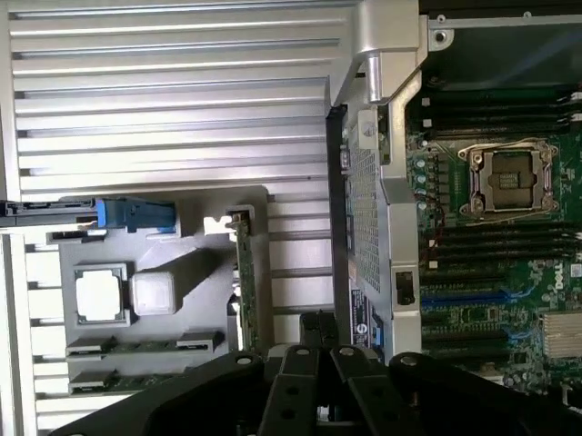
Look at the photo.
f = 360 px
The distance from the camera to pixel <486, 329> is 14.2 in.
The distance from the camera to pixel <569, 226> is 14.0 in.
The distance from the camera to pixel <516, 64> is 11.5 in.
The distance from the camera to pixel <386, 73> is 8.2 in.
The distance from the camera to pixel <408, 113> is 13.9 in.
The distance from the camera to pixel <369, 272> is 10.3 in.
